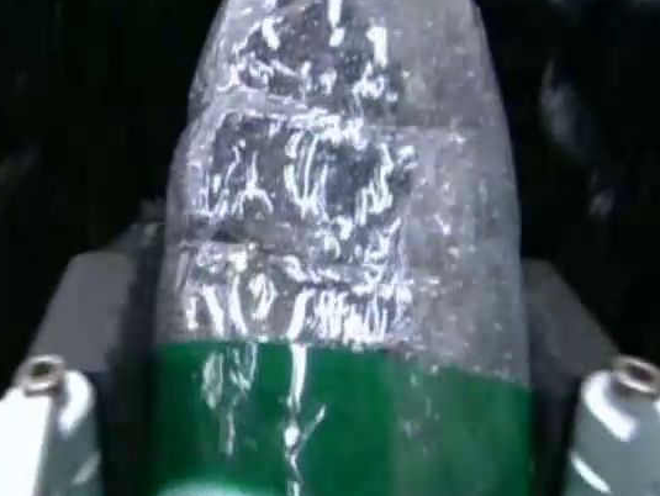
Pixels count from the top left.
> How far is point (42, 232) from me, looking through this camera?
185 mm
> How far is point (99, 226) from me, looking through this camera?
202 mm
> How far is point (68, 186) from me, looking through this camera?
191 mm
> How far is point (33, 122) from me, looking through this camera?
178 mm
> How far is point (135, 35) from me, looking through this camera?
187 mm
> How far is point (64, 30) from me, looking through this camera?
174 mm
